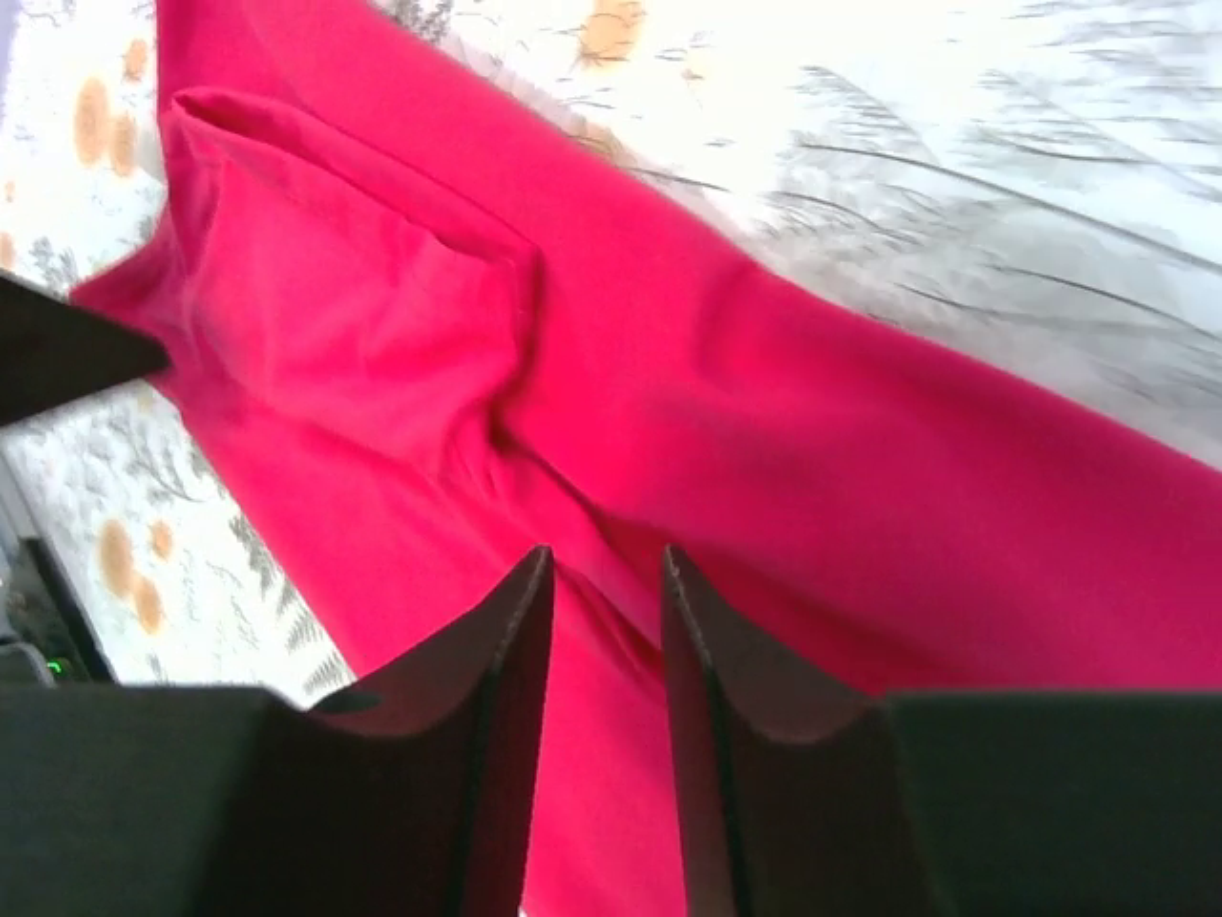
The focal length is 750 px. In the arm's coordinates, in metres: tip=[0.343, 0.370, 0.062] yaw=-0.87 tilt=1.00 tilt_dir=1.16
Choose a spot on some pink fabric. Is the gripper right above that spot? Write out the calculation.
Pink fabric: pixel (461, 348)
Going straight down, the gripper lands at: (684, 546)
Error right in the image: about -0.068 m
Error up in the image: about 0.050 m
Image right, in the arm's axes = (cos(yaw), sin(yaw)) = (cos(-0.87), sin(-0.87)) = (0.645, -0.764)
Image up, in the arm's axes = (-sin(yaw), cos(yaw)) = (0.764, 0.645)
Move = error right * image right + error up * image up = -0.068 * (0.645, -0.764) + 0.050 * (0.764, 0.645) = (-0.006, 0.084) m
Target = tip + move = (0.343, 0.370) + (-0.006, 0.084) = (0.337, 0.454) m
Length of the move = sqrt((-0.006)^2 + 0.084^2) = 0.084 m
Lined up (within 0.02 m)? 0.084 >= 0.02, so no
